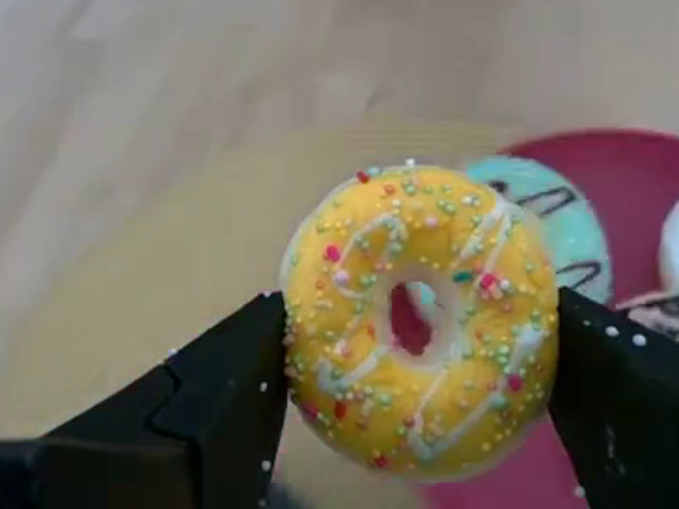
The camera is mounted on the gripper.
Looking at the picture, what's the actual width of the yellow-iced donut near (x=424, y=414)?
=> 0.042 m
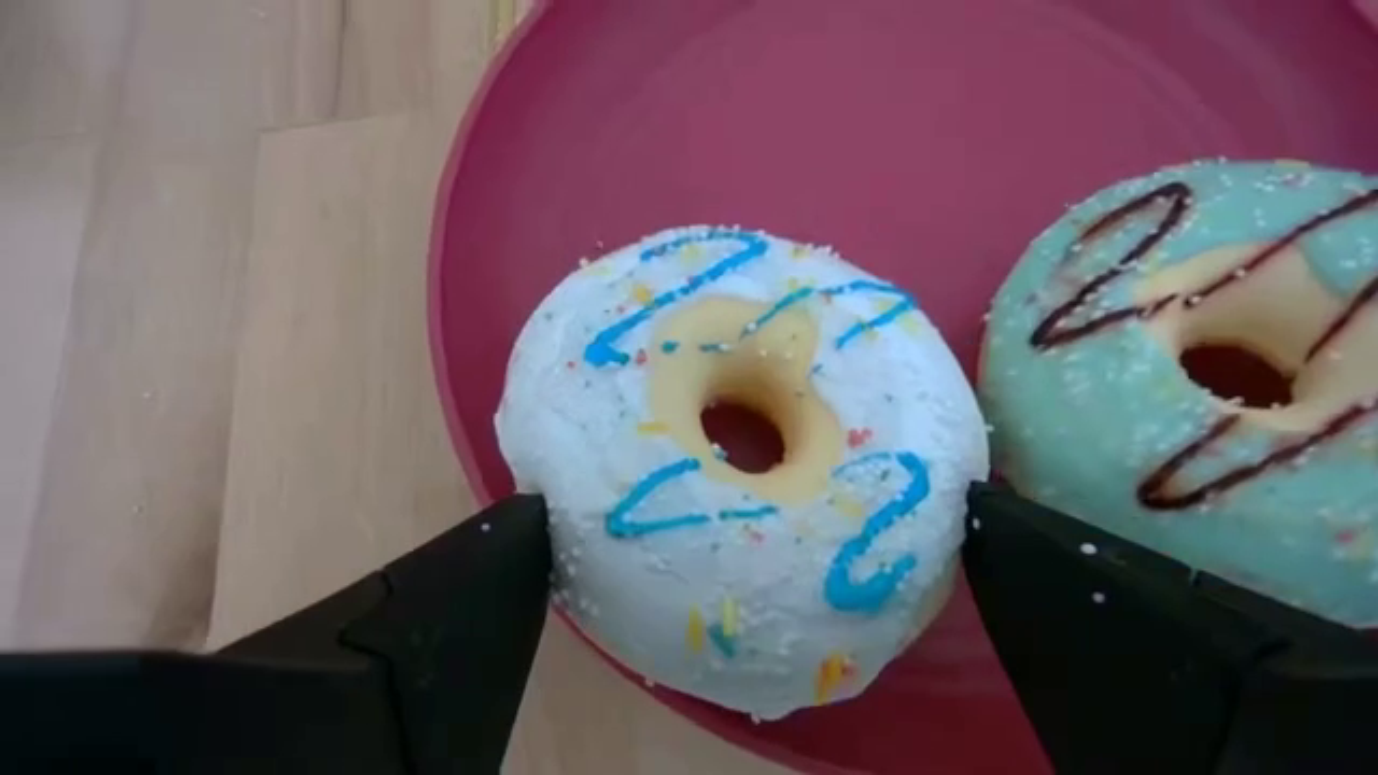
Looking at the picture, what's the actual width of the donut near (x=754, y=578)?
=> 0.069 m
